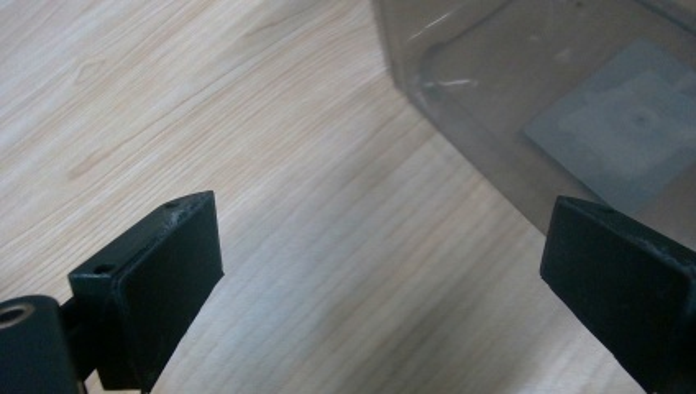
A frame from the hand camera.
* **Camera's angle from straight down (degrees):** 23 degrees
